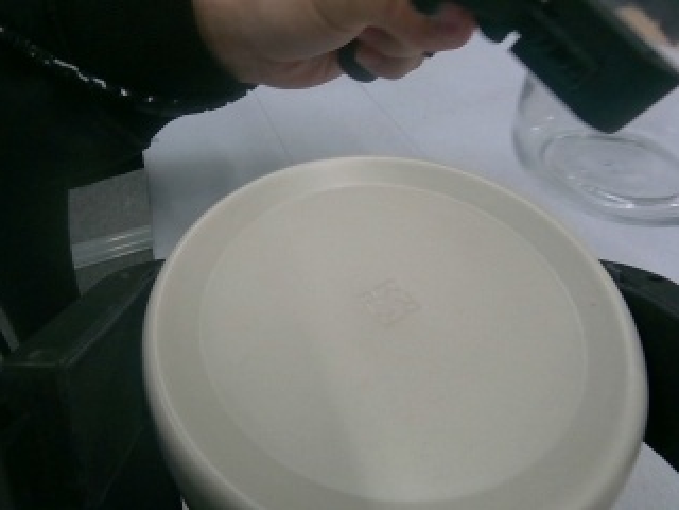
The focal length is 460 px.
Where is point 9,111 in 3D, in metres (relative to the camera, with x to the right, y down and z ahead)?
(-0.174, -0.076, 0.240)

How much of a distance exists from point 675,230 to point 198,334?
30.5 centimetres

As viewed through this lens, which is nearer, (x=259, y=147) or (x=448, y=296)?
(x=448, y=296)

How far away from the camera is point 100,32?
0.714ft

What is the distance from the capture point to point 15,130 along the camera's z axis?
0.247 metres

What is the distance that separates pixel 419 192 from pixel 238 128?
33.2cm

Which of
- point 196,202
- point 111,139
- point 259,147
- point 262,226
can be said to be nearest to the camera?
point 262,226

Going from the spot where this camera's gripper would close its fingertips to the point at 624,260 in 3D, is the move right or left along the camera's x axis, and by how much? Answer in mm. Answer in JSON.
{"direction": "right", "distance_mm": 155}

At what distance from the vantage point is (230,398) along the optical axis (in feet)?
0.211

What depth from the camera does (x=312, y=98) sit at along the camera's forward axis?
0.425 meters

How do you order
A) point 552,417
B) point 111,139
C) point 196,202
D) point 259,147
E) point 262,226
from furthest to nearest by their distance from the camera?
point 259,147, point 196,202, point 111,139, point 262,226, point 552,417

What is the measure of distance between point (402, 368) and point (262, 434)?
0.022m

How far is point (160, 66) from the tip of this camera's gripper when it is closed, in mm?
179

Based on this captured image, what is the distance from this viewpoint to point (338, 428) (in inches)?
2.45

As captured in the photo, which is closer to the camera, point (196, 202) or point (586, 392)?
point (586, 392)

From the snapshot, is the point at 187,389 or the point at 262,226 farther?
the point at 262,226

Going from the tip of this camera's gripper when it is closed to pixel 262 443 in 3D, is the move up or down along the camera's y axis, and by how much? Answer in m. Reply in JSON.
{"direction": "down", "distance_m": 0.018}

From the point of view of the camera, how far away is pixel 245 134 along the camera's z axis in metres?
0.385

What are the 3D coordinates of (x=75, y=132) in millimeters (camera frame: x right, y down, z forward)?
(-148, -68, 255)

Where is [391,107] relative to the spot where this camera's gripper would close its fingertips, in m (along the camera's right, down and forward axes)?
(0.038, -0.136, 0.294)

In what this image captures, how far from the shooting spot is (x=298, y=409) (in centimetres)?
6.4

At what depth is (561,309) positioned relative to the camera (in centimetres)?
7.5

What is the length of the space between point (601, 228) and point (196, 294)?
278 mm

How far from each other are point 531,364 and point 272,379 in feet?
0.126

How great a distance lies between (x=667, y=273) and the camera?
255mm

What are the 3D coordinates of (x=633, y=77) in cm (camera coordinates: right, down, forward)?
(7.8, -4.7, 12.3)

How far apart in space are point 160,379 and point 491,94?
0.411m
